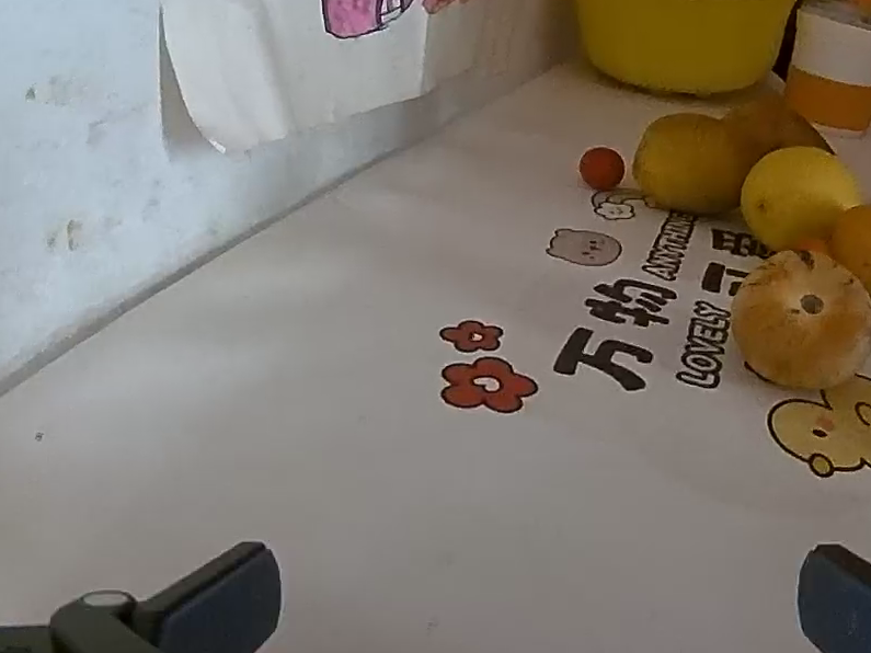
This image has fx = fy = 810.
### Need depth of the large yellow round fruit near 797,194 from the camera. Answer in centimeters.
Somewhere near 35.7 centimeters.

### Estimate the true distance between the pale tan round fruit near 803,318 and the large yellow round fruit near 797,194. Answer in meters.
Roughly 0.117 meters in a straight line.

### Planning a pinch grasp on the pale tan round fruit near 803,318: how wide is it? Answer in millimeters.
That'd be about 51 millimeters.

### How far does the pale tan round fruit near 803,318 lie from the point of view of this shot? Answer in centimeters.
The depth is 26.2 centimeters.

